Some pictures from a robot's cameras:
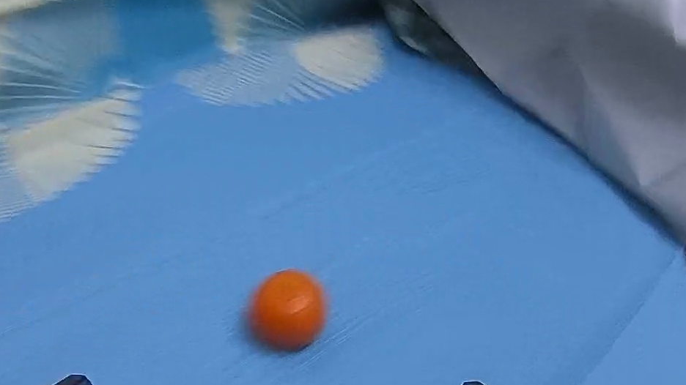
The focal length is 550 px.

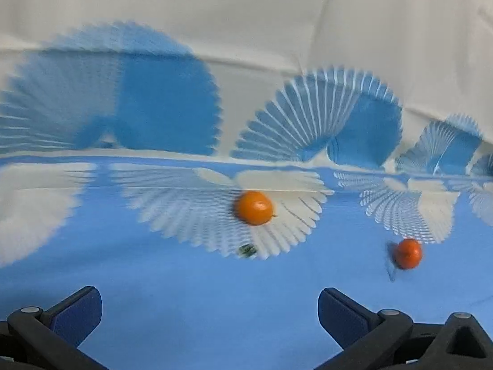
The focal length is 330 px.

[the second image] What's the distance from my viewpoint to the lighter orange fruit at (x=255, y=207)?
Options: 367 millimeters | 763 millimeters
367 millimeters

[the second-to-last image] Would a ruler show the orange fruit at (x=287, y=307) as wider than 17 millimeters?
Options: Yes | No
Yes

